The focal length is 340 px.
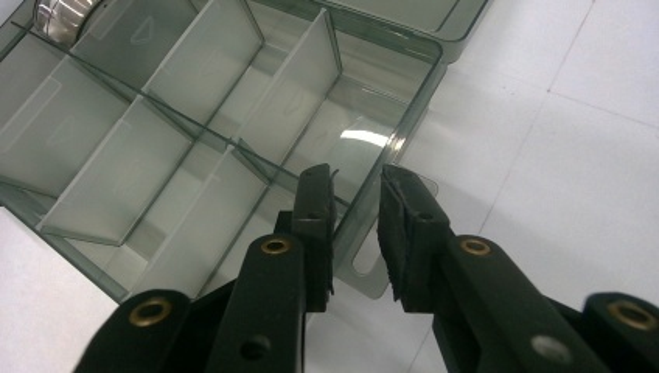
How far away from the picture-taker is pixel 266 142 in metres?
0.136

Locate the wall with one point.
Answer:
(389, 163)

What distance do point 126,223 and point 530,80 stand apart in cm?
19.5

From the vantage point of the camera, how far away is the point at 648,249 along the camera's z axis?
122 millimetres

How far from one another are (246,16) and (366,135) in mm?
80

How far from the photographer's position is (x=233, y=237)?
149 millimetres

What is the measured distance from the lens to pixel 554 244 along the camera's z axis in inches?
5.03

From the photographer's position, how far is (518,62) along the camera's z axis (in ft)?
0.499

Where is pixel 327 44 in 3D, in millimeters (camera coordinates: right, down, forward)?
(-1, -59, 140)

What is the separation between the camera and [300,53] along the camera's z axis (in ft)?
0.419

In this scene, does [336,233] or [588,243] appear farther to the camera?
[588,243]

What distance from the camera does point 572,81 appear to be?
145 millimetres

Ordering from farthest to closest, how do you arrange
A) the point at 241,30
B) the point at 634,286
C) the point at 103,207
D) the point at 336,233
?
the point at 241,30 → the point at 103,207 → the point at 634,286 → the point at 336,233

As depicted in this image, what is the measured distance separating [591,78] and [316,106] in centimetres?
12.0

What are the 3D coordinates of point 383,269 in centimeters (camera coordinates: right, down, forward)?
(2.2, 3.3, 13.6)

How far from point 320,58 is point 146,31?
97mm

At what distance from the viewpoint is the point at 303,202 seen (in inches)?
3.21
